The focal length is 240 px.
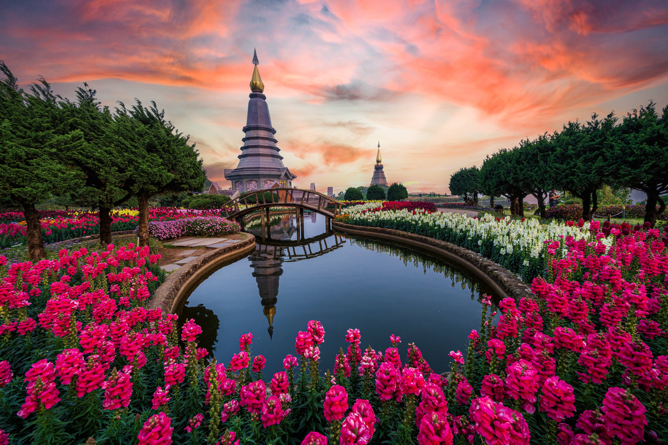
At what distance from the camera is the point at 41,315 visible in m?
2.76

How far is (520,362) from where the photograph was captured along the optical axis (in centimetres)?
178

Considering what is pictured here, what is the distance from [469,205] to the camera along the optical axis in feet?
114

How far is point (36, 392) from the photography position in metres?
1.67

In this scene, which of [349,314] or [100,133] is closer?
[349,314]

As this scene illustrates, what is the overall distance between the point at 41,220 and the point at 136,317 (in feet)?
55.6

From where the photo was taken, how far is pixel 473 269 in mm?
8352

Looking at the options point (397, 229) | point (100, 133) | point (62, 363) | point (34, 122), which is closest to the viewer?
point (62, 363)

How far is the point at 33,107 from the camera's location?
6.86 meters

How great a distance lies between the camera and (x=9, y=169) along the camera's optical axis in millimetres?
5691

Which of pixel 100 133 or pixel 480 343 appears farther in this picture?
pixel 100 133

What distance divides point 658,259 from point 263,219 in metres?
15.6

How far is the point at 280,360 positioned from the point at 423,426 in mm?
3544

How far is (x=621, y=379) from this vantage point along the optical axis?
2293mm

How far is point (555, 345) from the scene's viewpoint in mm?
2438

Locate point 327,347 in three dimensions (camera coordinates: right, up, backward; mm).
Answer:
(-122, -2438, -4652)

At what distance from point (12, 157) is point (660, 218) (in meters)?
28.7

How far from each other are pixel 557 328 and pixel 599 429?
0.75 m

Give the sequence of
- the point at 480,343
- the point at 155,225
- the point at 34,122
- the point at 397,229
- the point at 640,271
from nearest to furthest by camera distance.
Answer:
the point at 480,343 → the point at 640,271 → the point at 34,122 → the point at 155,225 → the point at 397,229

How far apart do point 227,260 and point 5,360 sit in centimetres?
847

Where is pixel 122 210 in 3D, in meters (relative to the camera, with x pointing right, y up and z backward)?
(-15.69, 0.87, -17.64)

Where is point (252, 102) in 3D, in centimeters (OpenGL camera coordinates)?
(-1649, 2441, -4831)
